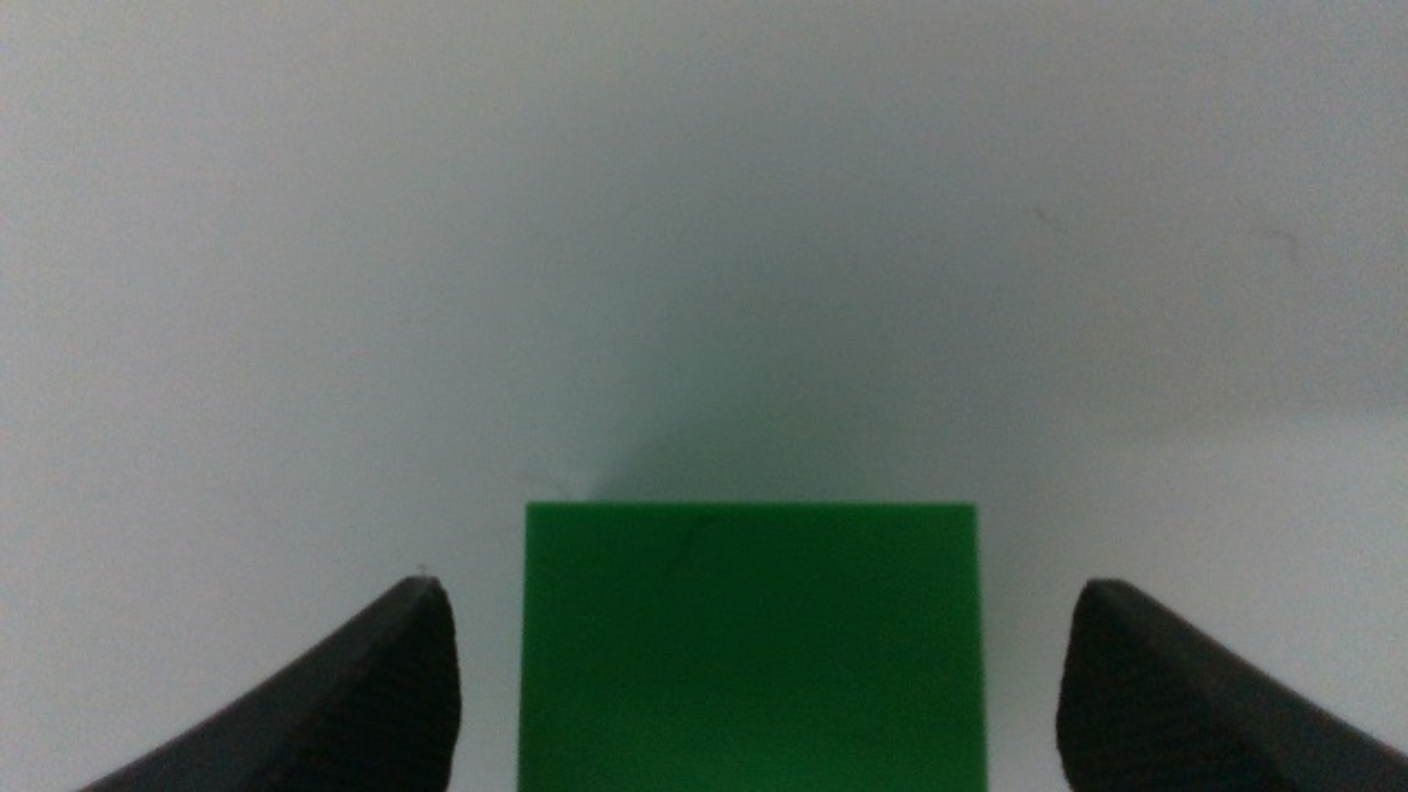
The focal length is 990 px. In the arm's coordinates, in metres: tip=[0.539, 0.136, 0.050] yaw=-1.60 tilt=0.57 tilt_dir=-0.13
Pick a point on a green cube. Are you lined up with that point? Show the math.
Green cube: at (751, 645)
Spot straight below the gripper: (750, 669)
Gap right in the picture: about -0.001 m
Gap up in the picture: about 0.003 m
Picture right, in the arm's axes = (cos(yaw), sin(yaw)) = (cos(-1.60), sin(-1.60)) = (-0.029, -1.000)
Picture up, in the arm's axes = (-sin(yaw), cos(yaw)) = (1.000, -0.029)
Move = gap right * picture right + gap up * picture up = -0.001 * (-0.029, -1.000) + 0.003 * (1.000, -0.029) = (0.003, 0.001) m
Goal = tip + move = (0.539, 0.136) + (0.003, 0.001) = (0.542, 0.137) m
Length of the move = sqrt(0.003^2 + 0.001^2) = 0.003 m
Lined up (within 0.02 m)? 0.003 < 0.02, so yes
